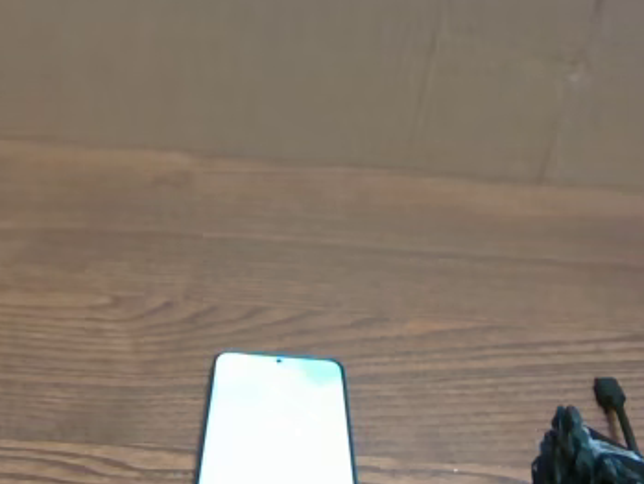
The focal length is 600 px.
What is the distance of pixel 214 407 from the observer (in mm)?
310

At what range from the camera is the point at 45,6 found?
53.0 centimetres

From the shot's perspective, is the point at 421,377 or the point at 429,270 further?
the point at 429,270

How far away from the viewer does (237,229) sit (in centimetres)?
48.7

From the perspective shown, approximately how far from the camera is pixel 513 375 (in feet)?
1.249

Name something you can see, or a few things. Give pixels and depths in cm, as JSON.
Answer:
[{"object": "cardboard wall", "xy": [227, 15], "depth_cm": 55.1}]

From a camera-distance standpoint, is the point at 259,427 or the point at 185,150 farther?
the point at 185,150

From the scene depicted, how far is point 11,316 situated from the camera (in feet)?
1.170

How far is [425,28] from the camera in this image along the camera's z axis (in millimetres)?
574

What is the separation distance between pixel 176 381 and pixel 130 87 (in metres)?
0.350

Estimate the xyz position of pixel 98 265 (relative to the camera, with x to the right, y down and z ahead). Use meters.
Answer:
(-0.161, 0.017, 0.418)

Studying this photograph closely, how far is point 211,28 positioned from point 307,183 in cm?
17.2

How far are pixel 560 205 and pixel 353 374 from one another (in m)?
0.348

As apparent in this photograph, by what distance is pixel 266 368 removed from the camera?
1.112ft

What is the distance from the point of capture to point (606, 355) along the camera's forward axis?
1.350 ft

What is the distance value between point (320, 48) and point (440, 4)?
11.7 cm

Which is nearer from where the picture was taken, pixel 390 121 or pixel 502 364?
pixel 502 364

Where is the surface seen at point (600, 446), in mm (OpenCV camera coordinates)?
(39, 29, 89)
